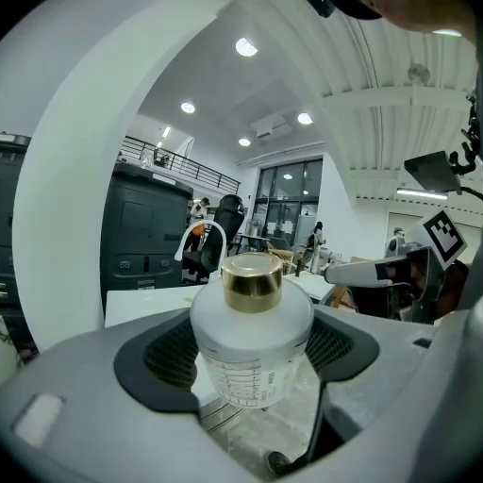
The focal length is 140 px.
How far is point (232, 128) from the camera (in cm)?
498.0
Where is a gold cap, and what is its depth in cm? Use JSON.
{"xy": [250, 275], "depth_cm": 7.0}
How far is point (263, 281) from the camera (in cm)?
7.2
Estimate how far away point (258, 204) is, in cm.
669.8
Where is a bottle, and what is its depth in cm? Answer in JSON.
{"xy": [250, 317], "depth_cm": 7.5}
